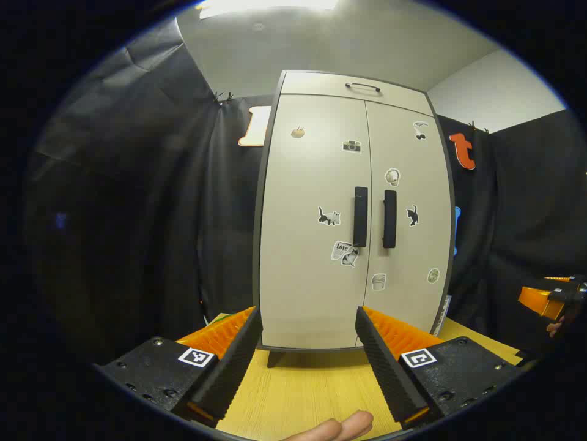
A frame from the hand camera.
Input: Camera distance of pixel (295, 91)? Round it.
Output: approx. 44cm
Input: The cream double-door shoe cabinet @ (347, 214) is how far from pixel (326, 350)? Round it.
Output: approx. 39cm
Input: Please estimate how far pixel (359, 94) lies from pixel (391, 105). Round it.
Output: approx. 10cm
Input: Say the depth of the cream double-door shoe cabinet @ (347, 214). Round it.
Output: approx. 41cm
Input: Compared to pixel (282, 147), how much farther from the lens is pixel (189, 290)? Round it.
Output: approx. 32cm
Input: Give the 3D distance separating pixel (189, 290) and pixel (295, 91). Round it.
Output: approx. 96cm
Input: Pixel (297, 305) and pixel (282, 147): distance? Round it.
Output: approx. 42cm
